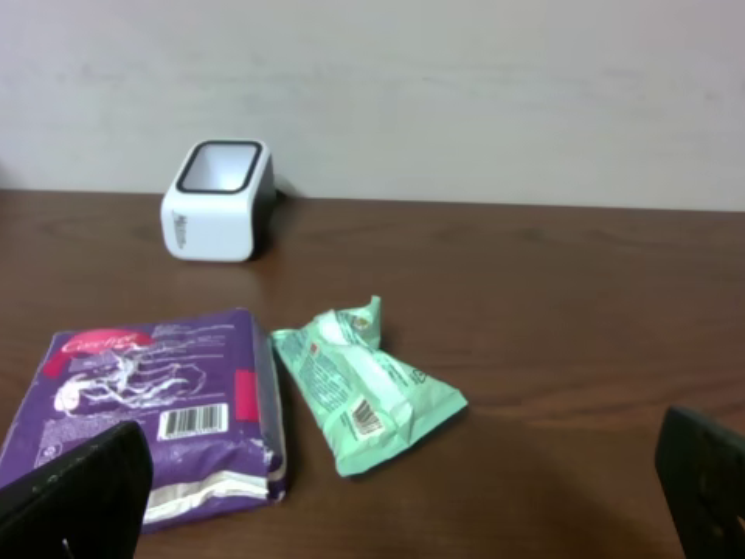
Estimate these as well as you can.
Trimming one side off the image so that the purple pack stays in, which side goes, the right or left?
right

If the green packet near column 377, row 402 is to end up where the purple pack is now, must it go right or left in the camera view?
left

